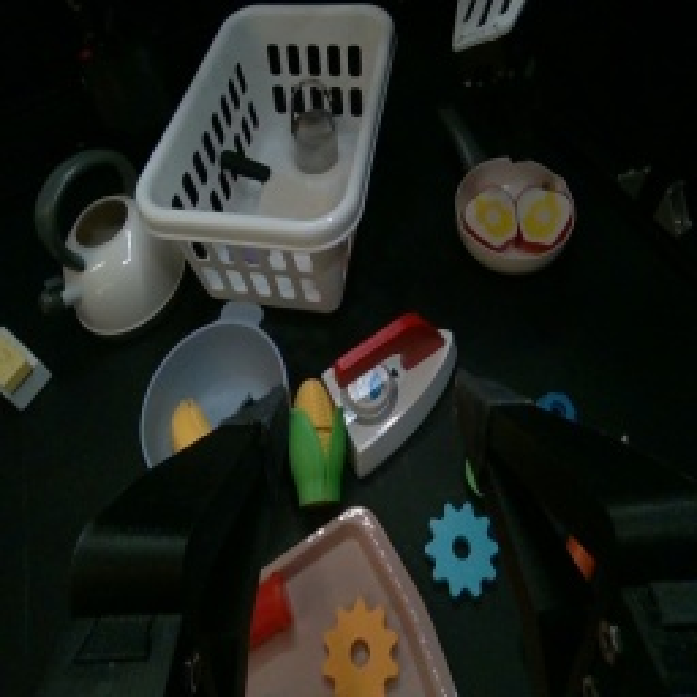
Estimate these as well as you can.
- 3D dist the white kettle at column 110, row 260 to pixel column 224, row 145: 17 centimeters.
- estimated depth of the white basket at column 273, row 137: 60 centimeters.
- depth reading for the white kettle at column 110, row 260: 43 centimeters.
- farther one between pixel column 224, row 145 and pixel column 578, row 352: Pixel column 224, row 145.
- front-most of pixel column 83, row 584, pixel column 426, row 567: Pixel column 83, row 584.
